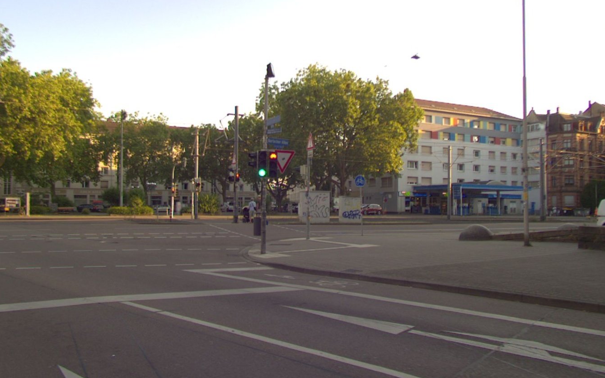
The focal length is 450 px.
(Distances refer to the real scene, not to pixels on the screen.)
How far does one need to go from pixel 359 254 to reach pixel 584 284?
634cm

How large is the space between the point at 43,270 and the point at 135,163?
67579 mm

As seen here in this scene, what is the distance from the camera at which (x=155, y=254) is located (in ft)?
44.4

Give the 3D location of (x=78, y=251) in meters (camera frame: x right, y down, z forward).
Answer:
(-7.06, 1.93, 13.80)

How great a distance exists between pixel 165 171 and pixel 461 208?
5107cm

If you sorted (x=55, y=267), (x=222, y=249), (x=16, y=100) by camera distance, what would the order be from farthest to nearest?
(x=16, y=100), (x=222, y=249), (x=55, y=267)

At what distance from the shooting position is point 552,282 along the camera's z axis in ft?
27.2

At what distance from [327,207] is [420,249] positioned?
53.2 ft

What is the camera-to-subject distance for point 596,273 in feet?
30.3

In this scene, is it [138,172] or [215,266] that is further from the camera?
[138,172]

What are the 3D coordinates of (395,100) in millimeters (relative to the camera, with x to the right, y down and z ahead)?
(12118, -11299, 59967)

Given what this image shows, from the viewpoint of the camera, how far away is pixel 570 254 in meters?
12.3

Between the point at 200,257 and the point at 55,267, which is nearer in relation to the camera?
the point at 55,267

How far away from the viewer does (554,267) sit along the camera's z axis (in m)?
10.2

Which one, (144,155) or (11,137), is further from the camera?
(144,155)

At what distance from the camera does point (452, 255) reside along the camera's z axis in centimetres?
1255

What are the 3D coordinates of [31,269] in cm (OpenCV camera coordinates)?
(-617, 178, 991)

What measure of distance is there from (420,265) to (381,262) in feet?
3.35

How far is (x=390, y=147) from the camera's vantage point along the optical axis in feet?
190

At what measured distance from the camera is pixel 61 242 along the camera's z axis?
1690 cm

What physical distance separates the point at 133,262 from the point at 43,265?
2190 millimetres

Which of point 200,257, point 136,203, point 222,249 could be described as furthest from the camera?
point 136,203

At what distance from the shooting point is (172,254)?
45.2 ft
